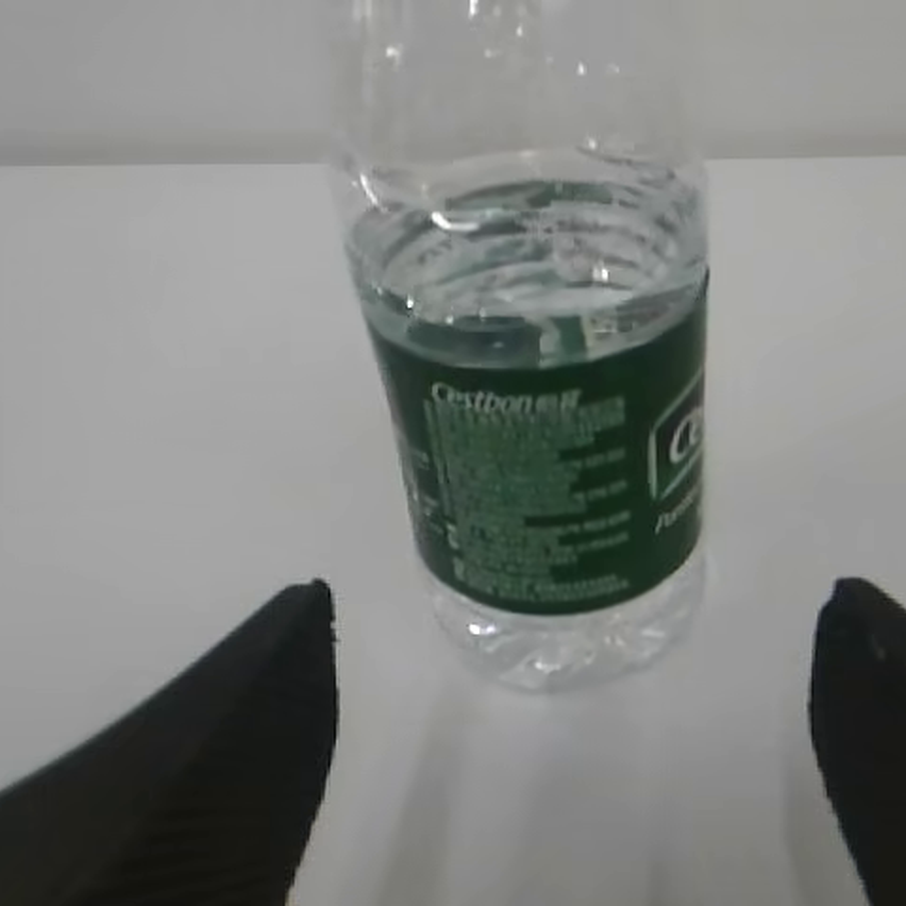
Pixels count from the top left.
Q1. how much to nudge the hand left or right for the bottle seen at (574, 391)
A1. right by 0.2 cm

Q2. From the gripper's perspective, how far above or below its aim is the bottle seen at (574, 391)?
A2. up by 1.9 cm

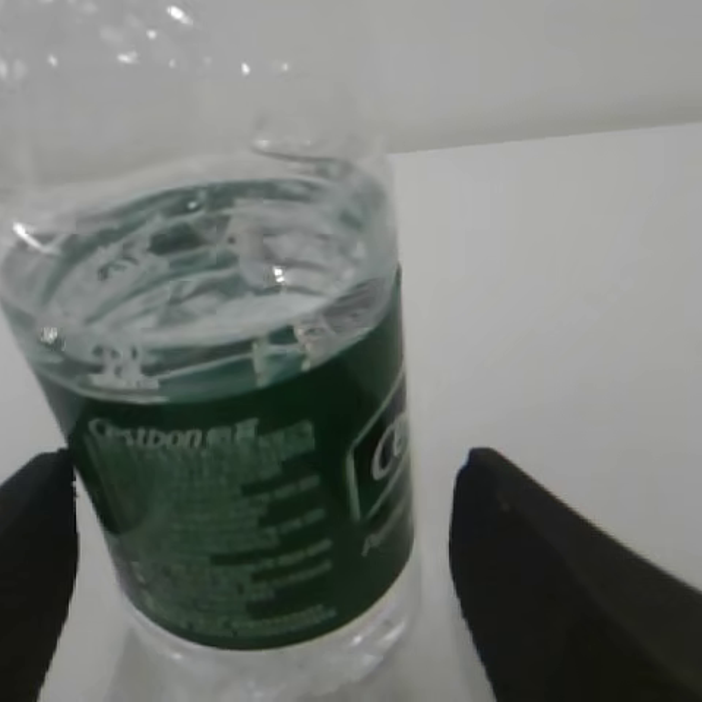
Q3. how much to nudge the hand left or right for the dark green label seen at (255, 511)
A3. left by 0.1 cm

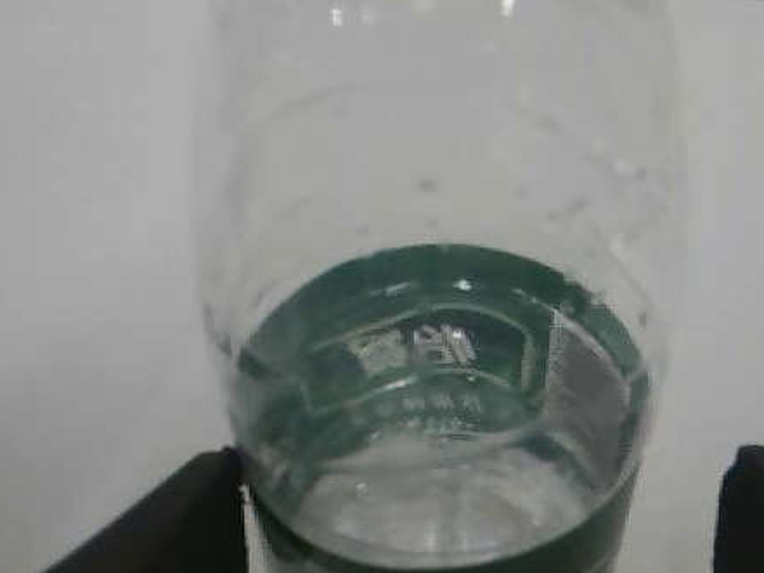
Q4. how much to nudge the hand left or right for the bottle seen at (439, 191)
A4. left by 0.9 cm

